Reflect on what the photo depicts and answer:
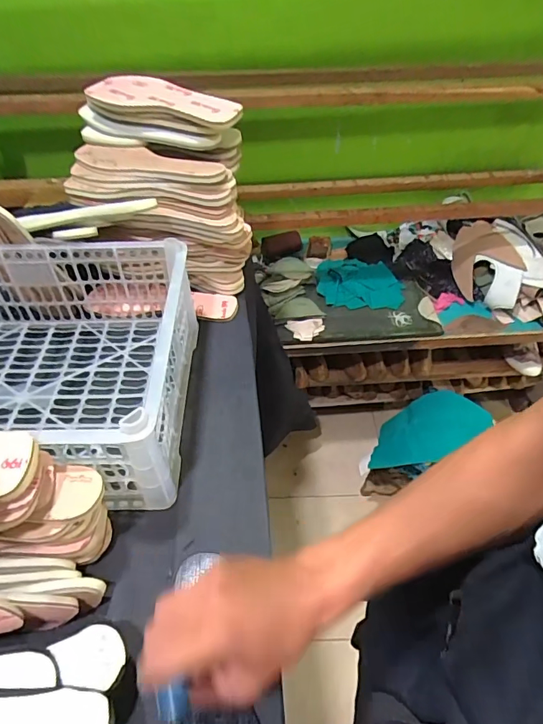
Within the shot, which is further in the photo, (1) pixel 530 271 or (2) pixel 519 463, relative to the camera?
(1) pixel 530 271

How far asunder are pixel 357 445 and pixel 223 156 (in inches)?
43.95

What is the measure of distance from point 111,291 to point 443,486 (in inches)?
20.43

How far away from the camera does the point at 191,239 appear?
2.234 ft

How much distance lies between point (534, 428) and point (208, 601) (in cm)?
27.6

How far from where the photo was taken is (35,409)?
583 millimetres

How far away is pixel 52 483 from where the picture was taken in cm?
40.4

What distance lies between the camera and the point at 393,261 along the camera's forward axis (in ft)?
4.087

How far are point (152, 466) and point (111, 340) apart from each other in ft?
0.935

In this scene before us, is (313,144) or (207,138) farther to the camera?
(313,144)

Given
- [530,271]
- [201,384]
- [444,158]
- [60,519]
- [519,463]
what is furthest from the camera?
[444,158]

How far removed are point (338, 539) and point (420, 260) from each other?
38.70 inches

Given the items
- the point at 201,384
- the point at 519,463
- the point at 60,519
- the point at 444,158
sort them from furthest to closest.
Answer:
1. the point at 444,158
2. the point at 201,384
3. the point at 60,519
4. the point at 519,463

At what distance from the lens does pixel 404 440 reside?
1.186 metres

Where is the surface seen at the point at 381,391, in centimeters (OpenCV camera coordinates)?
(33.9, 9.1, 139.3)

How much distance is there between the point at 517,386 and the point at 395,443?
50.2 centimetres

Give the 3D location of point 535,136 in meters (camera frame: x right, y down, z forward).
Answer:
(0.674, -0.576, 1.156)

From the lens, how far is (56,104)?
2.690ft

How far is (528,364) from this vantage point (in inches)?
47.33

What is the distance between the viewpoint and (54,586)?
395 mm

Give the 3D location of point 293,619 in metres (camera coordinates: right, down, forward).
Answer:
(0.016, 0.187, 0.328)

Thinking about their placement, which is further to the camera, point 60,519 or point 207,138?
point 207,138

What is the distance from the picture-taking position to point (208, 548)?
0.471m
